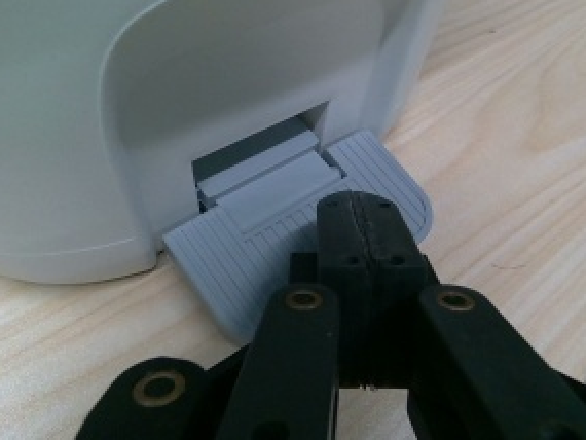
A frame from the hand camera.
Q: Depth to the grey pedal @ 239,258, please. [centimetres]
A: about 11.2 centimeters
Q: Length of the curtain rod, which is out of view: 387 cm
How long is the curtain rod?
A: 387 cm
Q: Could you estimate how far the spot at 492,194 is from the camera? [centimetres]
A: about 14.5 centimeters
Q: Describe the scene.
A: A black gripper with closed fingers is positioned over a grey, ridged pedal. The pedal sticks out from a slot at the base of a pale, smooth plastic object. Everything rests on a light surface with a wood-grain pattern.
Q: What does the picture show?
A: A black gripper is over a grey ridged pedal at the base of a pale plastic object on a light wood-grain surface.
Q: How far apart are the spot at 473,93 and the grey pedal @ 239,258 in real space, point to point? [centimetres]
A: about 12.5 centimeters
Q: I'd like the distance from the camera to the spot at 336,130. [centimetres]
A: about 12.9 centimeters
